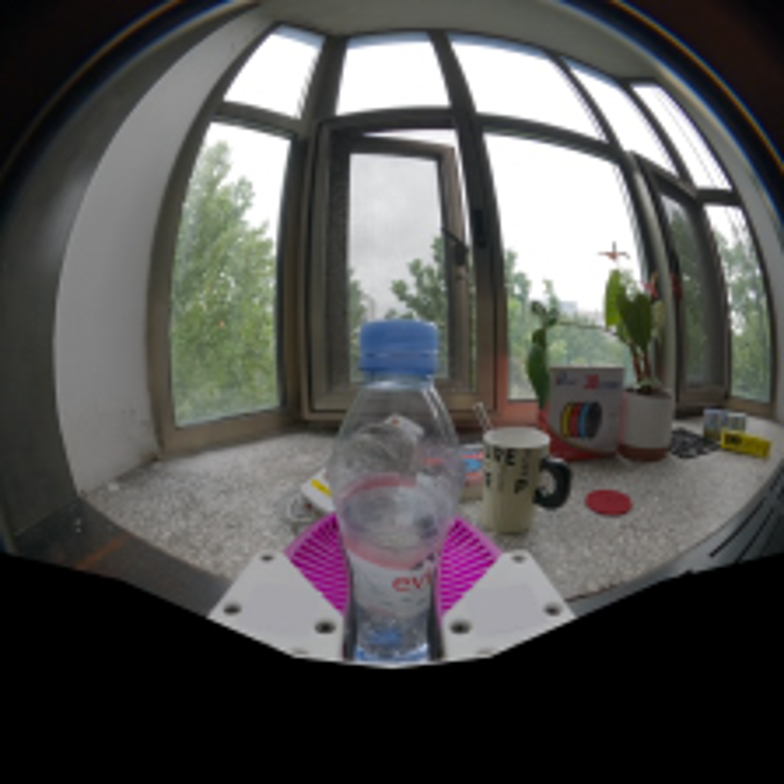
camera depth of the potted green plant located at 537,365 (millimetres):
552
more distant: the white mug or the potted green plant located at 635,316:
potted green plant
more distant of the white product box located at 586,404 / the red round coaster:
white product box
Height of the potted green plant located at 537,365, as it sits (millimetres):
330
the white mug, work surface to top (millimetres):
128
